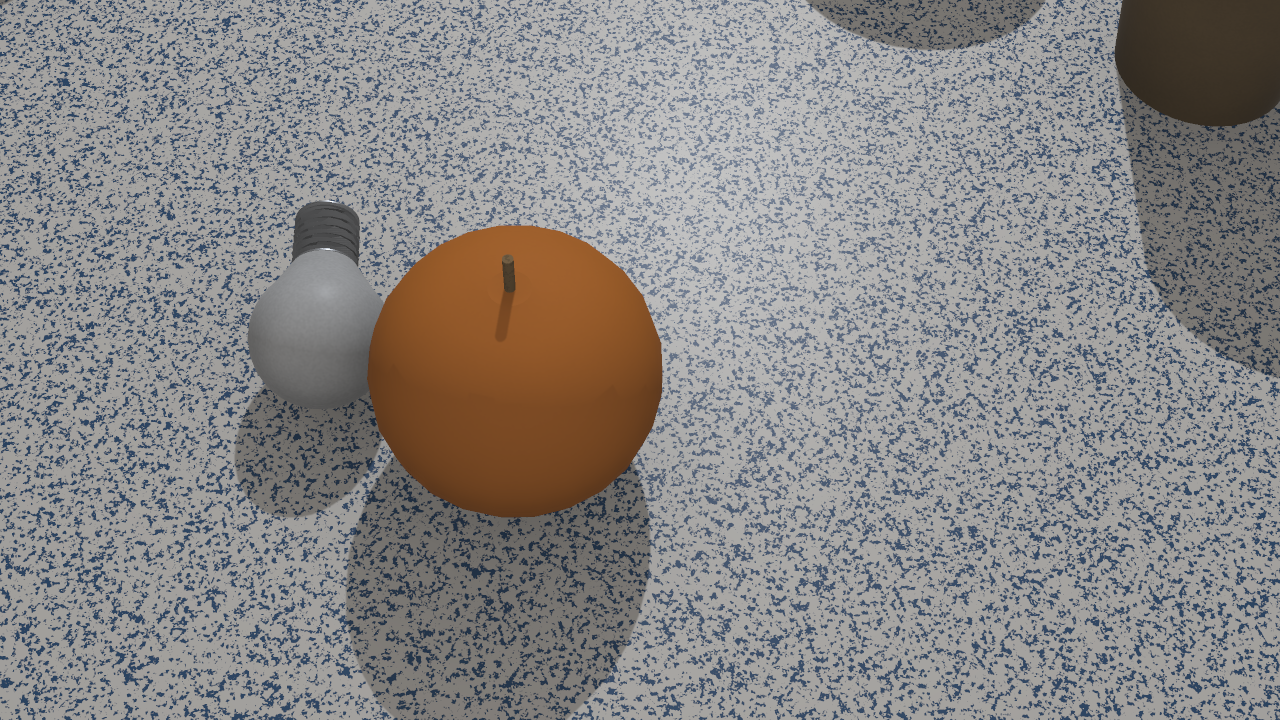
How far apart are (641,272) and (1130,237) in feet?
0.439

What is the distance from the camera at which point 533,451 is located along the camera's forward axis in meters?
0.368

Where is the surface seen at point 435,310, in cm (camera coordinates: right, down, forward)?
(-4.5, -1.1, 37.2)

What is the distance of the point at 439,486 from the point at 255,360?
62 mm

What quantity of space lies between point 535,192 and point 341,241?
6.4cm

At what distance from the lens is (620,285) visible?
1.262ft

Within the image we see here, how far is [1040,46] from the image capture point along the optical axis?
0.507 meters

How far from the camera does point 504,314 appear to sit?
0.368 m

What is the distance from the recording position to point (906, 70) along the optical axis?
50.0cm

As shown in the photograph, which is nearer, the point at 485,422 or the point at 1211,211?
the point at 485,422

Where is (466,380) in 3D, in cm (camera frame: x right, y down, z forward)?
(-3.7, 0.4, 36.5)

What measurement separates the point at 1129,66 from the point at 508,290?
220mm

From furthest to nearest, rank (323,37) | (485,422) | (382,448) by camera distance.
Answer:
1. (323,37)
2. (382,448)
3. (485,422)

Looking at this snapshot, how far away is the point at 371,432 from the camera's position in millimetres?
424

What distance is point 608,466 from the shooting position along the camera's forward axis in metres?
0.382

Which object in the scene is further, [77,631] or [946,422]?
[946,422]

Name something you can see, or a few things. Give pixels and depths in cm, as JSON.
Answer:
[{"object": "bulb", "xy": [317, 314], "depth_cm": 40.3}]

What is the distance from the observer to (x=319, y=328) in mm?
402
